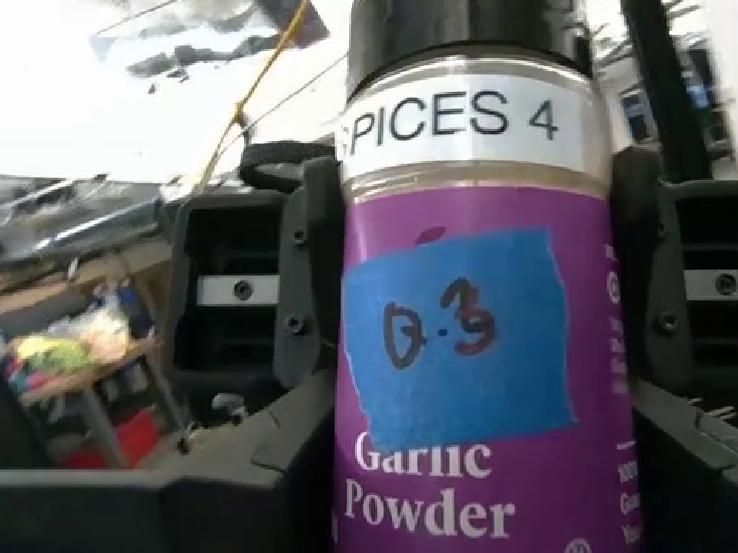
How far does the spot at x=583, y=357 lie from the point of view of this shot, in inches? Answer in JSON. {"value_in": 2.5}
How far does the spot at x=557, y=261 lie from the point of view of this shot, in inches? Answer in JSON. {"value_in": 2.5}
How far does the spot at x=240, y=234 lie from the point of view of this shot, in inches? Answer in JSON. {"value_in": 6.5}
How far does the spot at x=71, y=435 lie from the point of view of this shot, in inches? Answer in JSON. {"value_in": 118.7}
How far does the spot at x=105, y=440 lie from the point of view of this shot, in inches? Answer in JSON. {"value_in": 111.8}
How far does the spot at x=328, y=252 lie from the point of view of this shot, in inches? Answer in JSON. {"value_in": 3.3}
